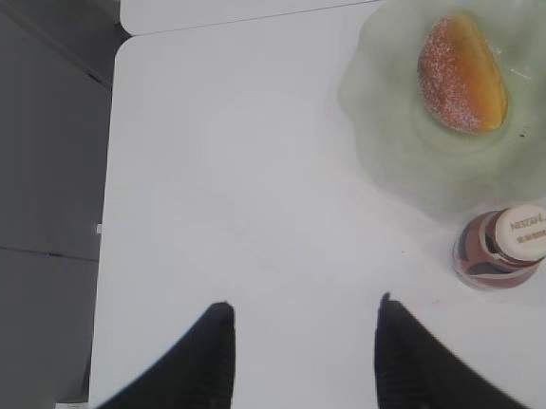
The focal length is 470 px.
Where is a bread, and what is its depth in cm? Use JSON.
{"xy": [459, 73], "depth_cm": 39.5}
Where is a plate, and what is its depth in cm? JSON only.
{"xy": [543, 43], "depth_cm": 41.4}
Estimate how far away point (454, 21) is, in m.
0.416
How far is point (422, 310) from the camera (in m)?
0.424
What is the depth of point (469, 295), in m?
0.417
